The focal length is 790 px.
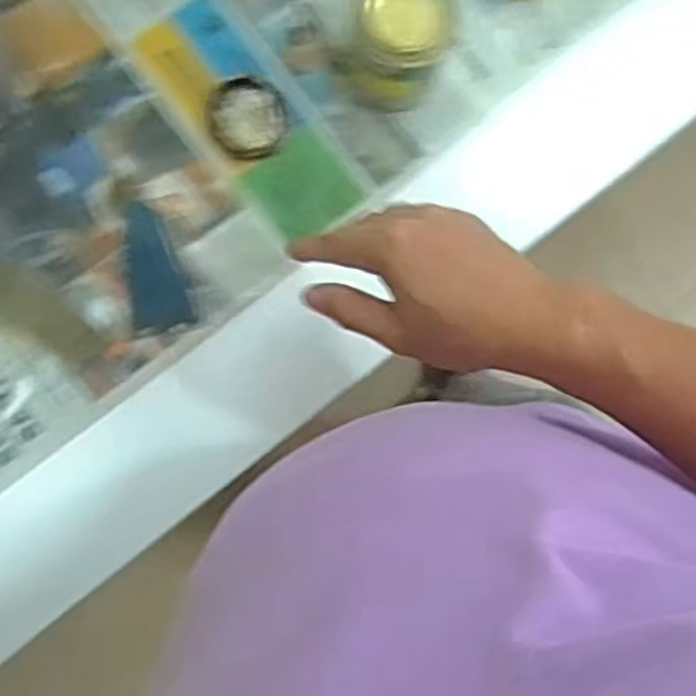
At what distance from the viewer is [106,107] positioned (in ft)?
1.953

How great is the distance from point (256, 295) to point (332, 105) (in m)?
0.155

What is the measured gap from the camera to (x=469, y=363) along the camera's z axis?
41.5cm

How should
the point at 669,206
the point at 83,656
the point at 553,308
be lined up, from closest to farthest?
the point at 553,308
the point at 83,656
the point at 669,206

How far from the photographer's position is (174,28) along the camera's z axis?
60.4 cm

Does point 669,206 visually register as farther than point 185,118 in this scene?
Yes

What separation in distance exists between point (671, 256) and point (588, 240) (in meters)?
0.162

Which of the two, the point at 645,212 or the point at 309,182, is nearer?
the point at 309,182

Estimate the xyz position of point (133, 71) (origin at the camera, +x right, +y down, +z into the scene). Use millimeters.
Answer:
(-151, -197, 610)

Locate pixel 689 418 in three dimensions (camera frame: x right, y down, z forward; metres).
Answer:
(0.165, 0.033, 0.364)

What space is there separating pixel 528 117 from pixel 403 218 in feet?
0.868

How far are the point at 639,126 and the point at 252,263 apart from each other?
33.7 centimetres

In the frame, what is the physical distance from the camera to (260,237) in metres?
0.613

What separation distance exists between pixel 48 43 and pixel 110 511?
0.333 metres

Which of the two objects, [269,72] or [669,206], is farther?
[669,206]

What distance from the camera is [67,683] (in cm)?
57.2

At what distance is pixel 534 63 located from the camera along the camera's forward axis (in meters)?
0.640

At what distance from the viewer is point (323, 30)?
622 millimetres

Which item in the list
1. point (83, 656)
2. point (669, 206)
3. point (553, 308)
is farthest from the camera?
point (669, 206)

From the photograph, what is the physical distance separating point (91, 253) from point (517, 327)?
337 mm

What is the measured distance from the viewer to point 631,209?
4.492 feet

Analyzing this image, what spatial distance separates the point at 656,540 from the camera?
28.7 cm

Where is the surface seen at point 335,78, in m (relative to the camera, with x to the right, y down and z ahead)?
(-0.007, -0.202, 0.621)
